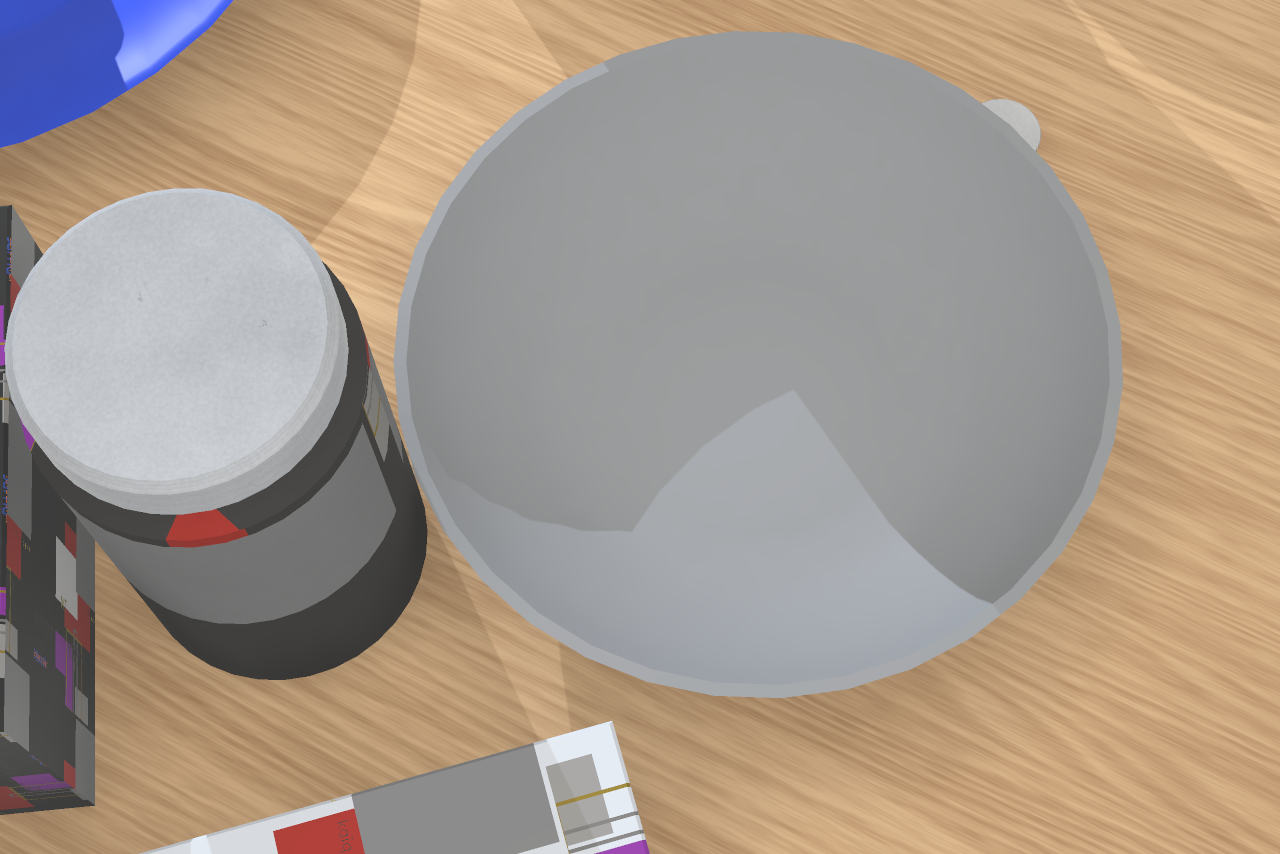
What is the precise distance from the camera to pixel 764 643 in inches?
19.50

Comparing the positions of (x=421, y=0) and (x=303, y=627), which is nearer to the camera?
(x=303, y=627)

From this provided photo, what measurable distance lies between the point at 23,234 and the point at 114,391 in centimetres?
10.1

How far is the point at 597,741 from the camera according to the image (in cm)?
46.8

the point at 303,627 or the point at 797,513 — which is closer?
the point at 303,627

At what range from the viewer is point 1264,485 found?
1.722 ft

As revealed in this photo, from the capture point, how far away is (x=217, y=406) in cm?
40.1

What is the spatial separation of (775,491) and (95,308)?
0.594 ft

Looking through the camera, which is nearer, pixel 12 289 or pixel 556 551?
pixel 12 289

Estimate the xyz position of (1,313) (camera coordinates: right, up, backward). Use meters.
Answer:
(-0.138, 0.025, -0.470)

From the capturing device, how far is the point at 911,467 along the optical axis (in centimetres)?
52.5

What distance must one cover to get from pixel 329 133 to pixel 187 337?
17.2 cm

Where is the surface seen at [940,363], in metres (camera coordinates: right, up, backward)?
(0.074, 0.016, -0.534)

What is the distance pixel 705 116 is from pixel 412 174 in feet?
0.259

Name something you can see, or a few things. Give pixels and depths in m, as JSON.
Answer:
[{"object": "bowl", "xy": [758, 364], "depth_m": 0.536}]

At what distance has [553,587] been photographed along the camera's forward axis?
1.627 feet

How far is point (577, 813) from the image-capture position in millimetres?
463

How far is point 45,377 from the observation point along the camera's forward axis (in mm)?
404
